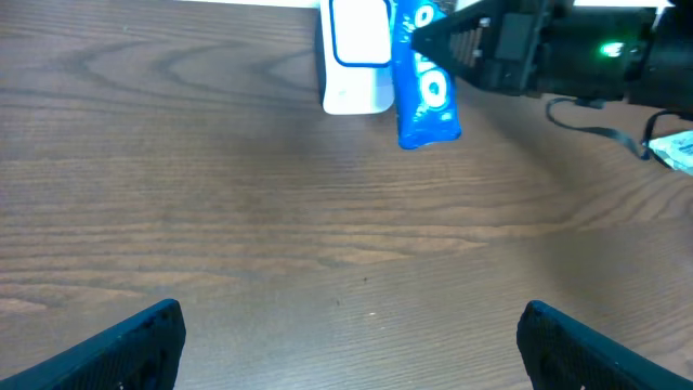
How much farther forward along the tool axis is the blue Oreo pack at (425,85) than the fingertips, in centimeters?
23.1 cm.

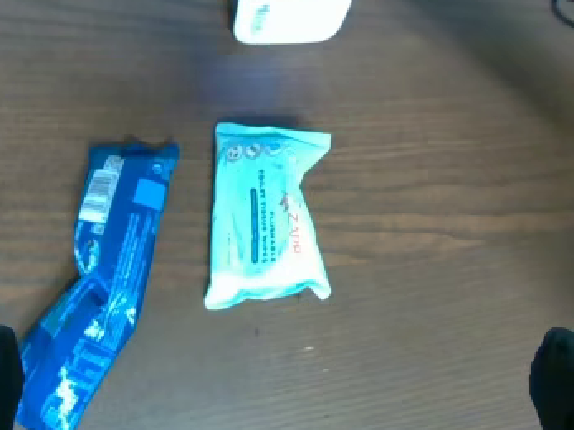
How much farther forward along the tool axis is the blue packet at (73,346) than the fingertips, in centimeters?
15.8 cm.

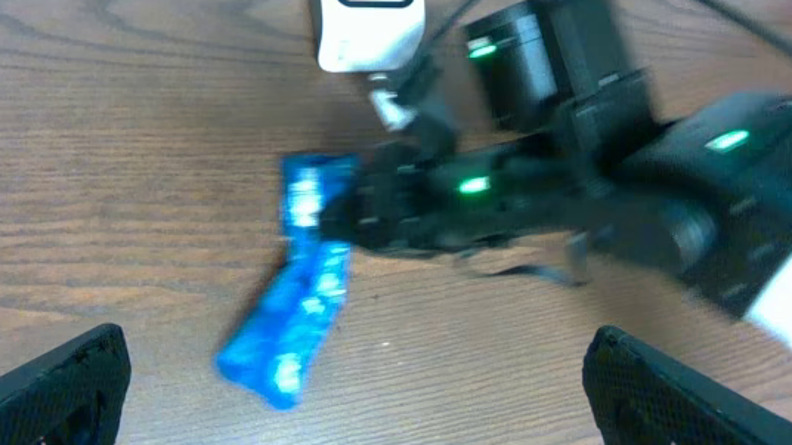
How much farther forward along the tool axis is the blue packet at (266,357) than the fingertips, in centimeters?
16.2 cm.

